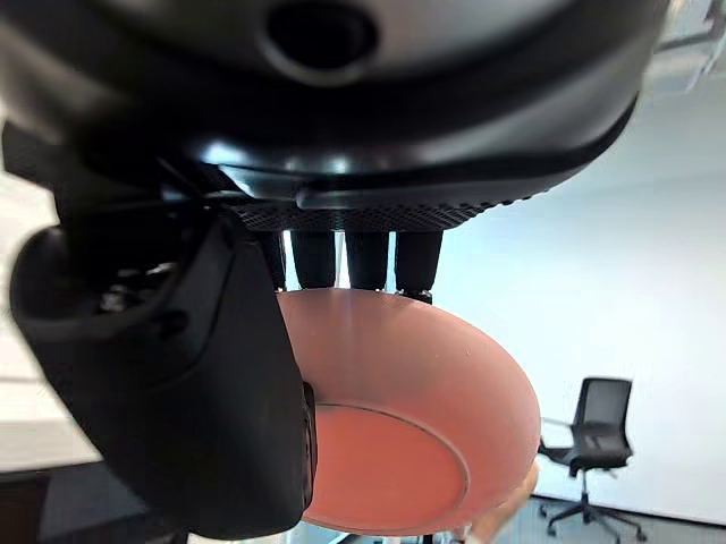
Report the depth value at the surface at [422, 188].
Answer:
6.0 cm.
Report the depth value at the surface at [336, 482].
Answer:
14.9 cm.
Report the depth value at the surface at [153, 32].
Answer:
3.9 cm.
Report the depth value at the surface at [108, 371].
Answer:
4.8 cm.
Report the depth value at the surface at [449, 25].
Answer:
4.1 cm.
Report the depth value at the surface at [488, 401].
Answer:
11.4 cm.
